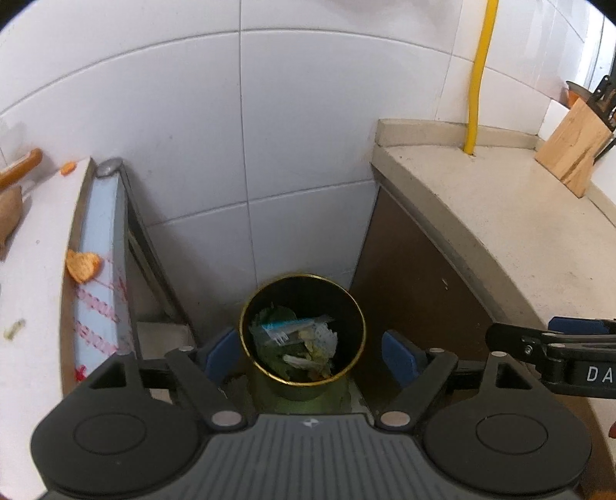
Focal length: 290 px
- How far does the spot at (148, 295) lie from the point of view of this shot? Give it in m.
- It's roughly 0.381 m from the lens.
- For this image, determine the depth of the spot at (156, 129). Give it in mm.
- Approximately 239 mm.
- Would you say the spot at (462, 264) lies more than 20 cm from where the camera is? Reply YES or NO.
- YES.
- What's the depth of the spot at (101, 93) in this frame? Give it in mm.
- It's about 183 mm away.
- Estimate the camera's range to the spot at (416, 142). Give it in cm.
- I'd say 38.3 cm.
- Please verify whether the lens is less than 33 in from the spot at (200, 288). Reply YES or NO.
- YES.
